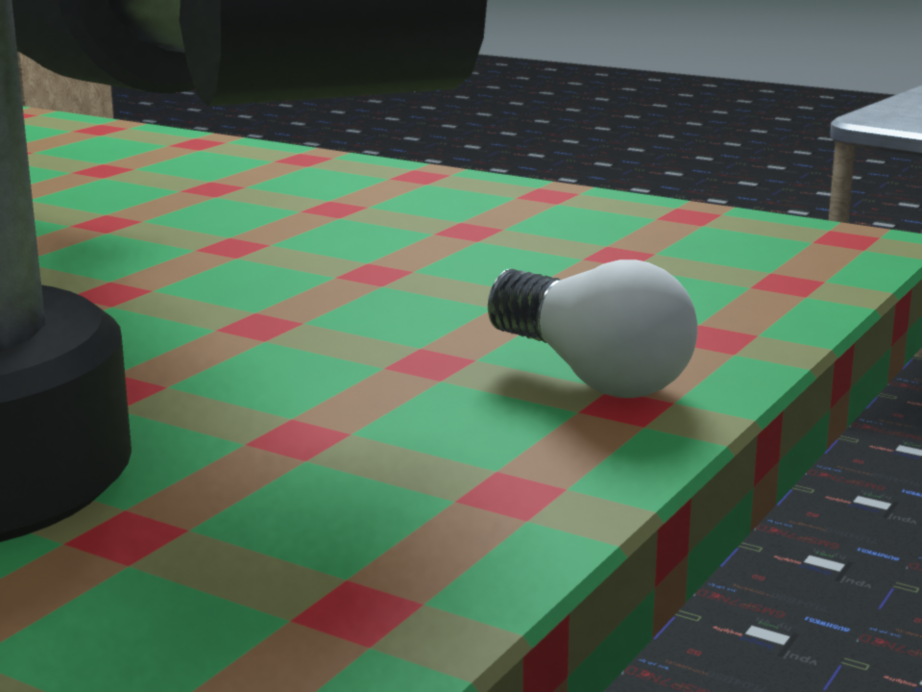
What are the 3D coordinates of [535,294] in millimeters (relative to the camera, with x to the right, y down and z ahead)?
(19, -13, 375)

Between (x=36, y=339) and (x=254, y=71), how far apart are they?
0.258 ft

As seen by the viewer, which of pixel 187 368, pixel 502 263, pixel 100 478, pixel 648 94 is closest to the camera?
pixel 100 478

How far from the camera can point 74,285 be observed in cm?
45.4

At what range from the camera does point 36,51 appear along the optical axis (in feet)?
1.390

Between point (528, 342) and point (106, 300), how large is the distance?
12.9 centimetres

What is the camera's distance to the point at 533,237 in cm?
50.2

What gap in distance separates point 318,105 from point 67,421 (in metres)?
4.355

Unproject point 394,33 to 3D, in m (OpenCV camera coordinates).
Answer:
(-0.015, -0.071, 0.339)

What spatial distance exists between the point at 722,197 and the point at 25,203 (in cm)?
330.6

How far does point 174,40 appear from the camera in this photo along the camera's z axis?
388mm

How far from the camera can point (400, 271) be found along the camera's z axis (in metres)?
0.467

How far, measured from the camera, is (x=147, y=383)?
379 millimetres

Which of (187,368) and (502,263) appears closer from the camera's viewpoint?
(187,368)

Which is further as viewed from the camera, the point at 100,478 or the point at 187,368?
the point at 187,368

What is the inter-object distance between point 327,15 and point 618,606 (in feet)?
0.471

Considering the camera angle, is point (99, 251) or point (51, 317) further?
point (99, 251)

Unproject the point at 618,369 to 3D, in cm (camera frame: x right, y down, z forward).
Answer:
(3.7, 0.6, 35.3)

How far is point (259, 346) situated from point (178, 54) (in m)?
0.085

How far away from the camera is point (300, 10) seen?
329 mm

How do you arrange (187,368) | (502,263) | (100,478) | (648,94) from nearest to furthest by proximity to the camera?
(100,478) → (187,368) → (502,263) → (648,94)

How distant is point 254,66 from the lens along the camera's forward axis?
0.335m

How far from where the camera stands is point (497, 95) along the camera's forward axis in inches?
185.60
